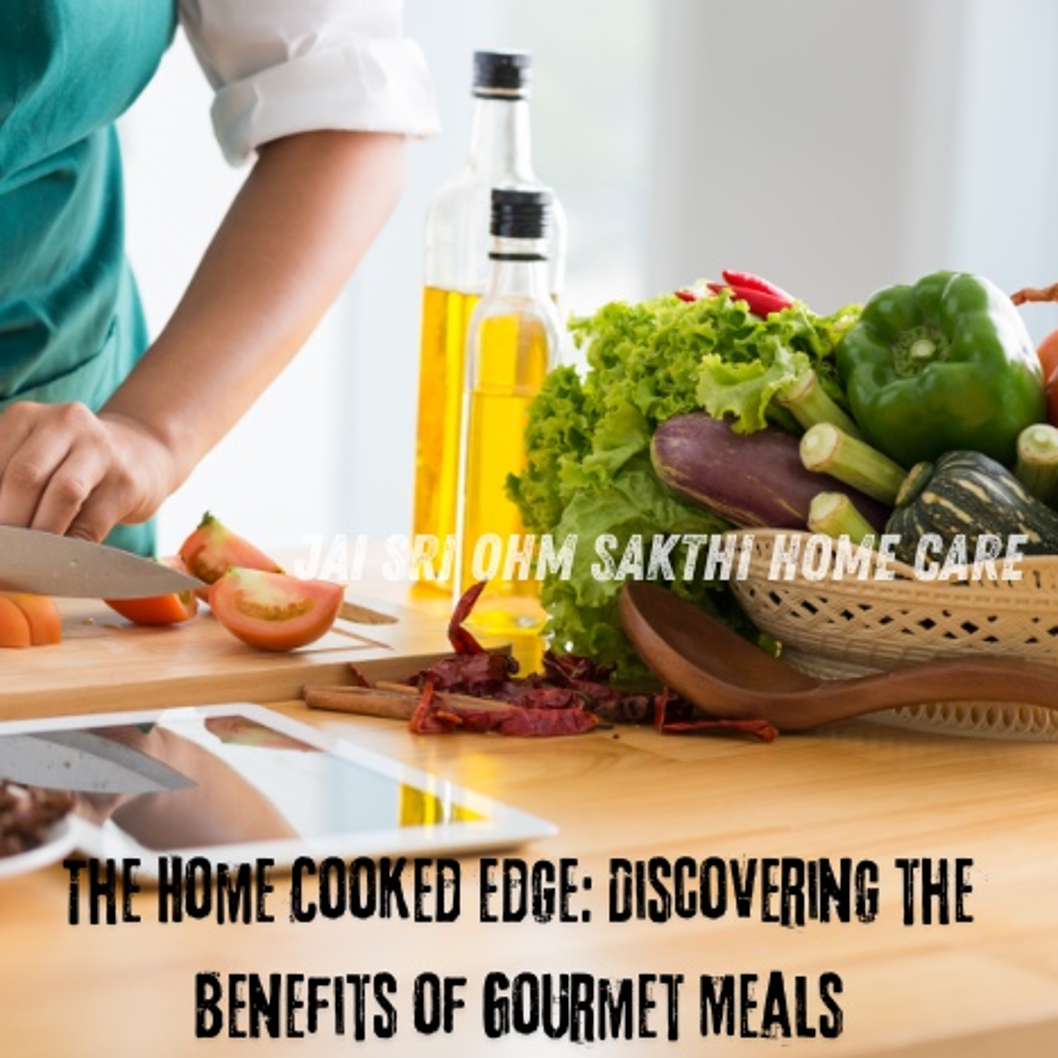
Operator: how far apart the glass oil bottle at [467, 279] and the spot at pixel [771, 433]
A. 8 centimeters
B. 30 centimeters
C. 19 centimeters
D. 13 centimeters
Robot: B. 30 centimeters
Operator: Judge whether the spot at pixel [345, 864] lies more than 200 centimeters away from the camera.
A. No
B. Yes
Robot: A. No
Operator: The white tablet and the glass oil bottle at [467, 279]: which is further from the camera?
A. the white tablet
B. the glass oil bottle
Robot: B. the glass oil bottle
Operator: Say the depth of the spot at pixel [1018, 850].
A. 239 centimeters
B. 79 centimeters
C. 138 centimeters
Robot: C. 138 centimeters
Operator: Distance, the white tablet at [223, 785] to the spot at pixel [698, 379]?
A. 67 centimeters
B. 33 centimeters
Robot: B. 33 centimeters
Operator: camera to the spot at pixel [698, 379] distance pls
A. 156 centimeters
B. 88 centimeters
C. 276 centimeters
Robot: A. 156 centimeters
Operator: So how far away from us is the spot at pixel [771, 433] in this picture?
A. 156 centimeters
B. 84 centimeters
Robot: A. 156 centimeters
